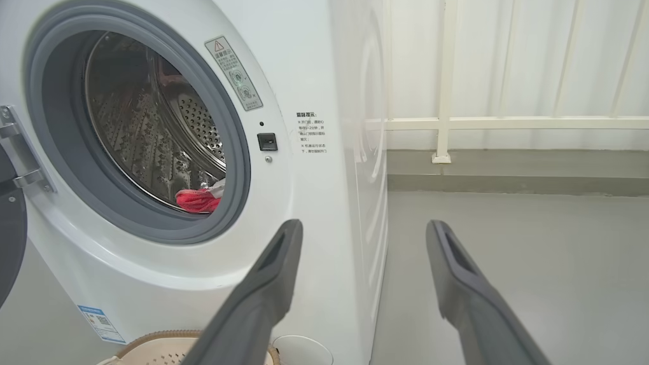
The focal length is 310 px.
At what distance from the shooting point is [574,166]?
3.246ft

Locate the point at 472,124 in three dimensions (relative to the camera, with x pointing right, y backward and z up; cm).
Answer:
(51.8, -104.3, 20.3)

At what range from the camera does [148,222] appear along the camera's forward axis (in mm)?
519

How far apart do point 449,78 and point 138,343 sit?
41.66 inches

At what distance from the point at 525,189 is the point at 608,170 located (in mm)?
289

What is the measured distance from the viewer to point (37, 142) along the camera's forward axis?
0.477m

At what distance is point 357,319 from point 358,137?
0.262 meters

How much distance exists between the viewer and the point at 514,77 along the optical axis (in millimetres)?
1002

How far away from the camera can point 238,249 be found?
0.475 meters

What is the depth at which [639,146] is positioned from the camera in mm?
1022

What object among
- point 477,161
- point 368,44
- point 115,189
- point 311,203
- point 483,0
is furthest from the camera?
point 477,161

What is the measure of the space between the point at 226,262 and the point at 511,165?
1.000 m

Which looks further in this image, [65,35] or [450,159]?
[450,159]

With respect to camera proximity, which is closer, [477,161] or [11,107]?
[11,107]

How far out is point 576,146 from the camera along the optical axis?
1078 millimetres

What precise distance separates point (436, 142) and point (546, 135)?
0.407m

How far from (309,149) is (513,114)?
1.020 meters

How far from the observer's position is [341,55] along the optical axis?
30.4 centimetres

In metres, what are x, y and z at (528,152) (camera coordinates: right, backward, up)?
(0.776, -1.111, 0.113)

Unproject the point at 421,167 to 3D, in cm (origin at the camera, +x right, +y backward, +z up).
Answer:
(35.3, -110.8, 5.5)

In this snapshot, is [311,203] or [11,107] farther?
[11,107]

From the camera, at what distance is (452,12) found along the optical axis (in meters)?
0.900

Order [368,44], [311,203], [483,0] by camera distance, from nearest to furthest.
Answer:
[311,203] → [368,44] → [483,0]
